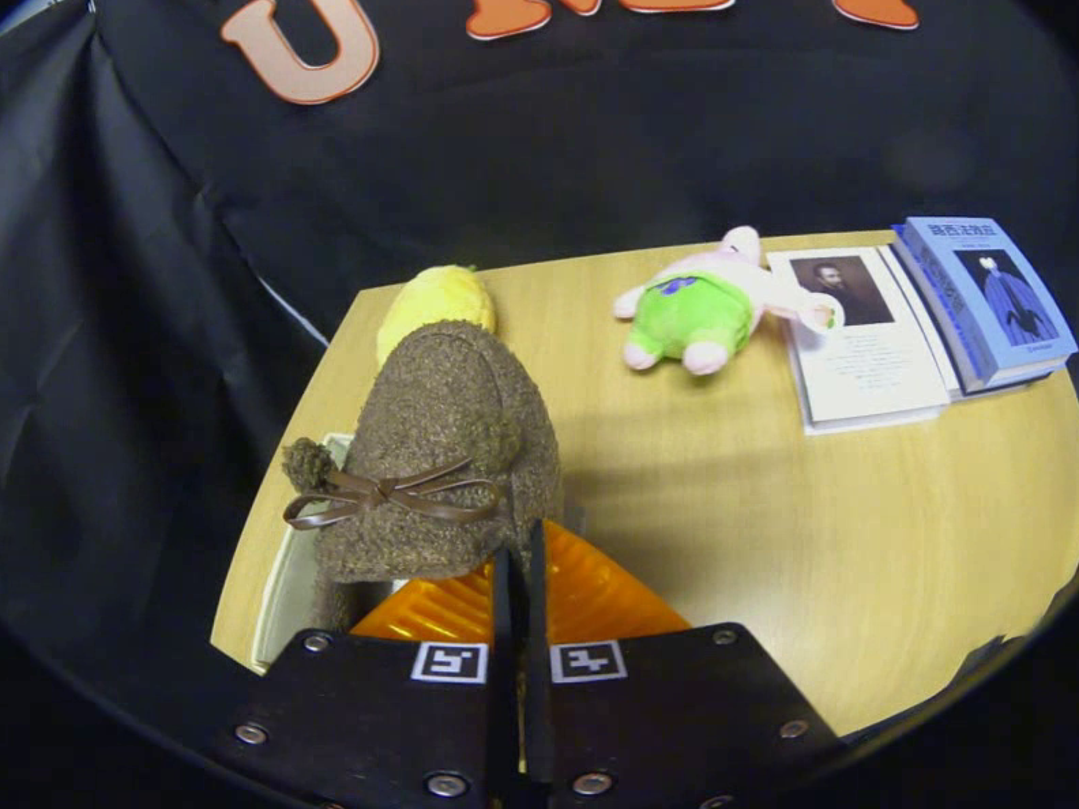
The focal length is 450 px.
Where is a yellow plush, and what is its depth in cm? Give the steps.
Position in the image: (439, 301)
Edge pixels: (380, 325), (488, 293)
Apparent size = √((488 − 380)² + (325 − 293)²) = 113 px
Real size ≈ 13.7 cm
Distance = focal length × real size ÷ apparent size = 450 × 13.7 ÷ 113 = 54.6 cm
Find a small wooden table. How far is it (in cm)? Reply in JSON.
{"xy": [864, 538], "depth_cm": 25.1}
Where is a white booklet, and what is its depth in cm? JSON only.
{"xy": [864, 357], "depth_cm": 34.5}
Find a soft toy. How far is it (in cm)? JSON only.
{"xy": [707, 316], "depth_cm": 37.1}
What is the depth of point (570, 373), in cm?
50.6
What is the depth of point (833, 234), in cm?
51.4
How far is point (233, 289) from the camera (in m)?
0.798
